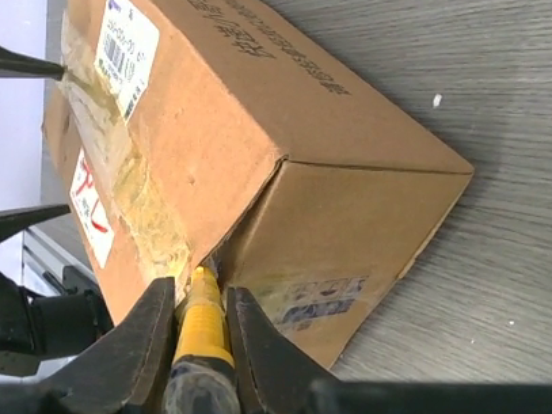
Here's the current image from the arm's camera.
Is the box seen at (210, 133) narrow enough for a 0.28 m grip? Yep.
Along the camera's axes, how far is it from the box seen at (210, 133) to the label seen at (129, 34) in each of left/right, up/down and forward/back? Left by 0.037 m; up by 0.058 m; forward by 0.068 m.
